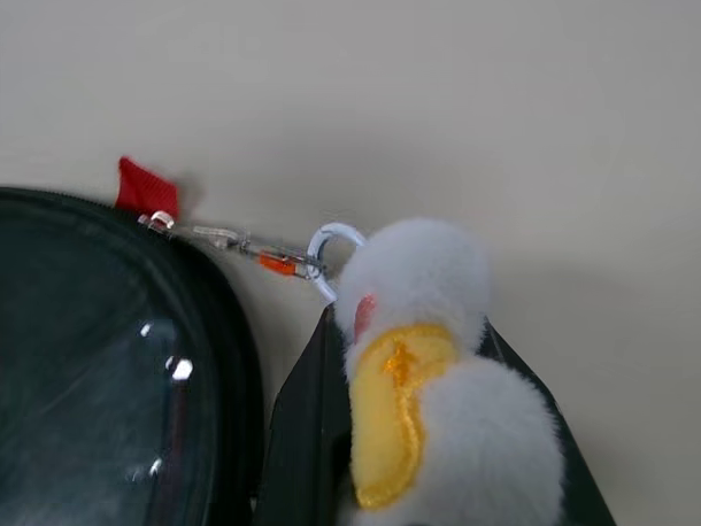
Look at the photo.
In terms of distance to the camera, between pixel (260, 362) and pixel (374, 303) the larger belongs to pixel (260, 362).
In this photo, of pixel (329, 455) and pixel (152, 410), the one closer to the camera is pixel (329, 455).
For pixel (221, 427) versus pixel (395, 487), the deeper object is pixel (221, 427).
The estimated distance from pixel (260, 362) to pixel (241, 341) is 0.8 cm.
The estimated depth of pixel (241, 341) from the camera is 12.3 cm.
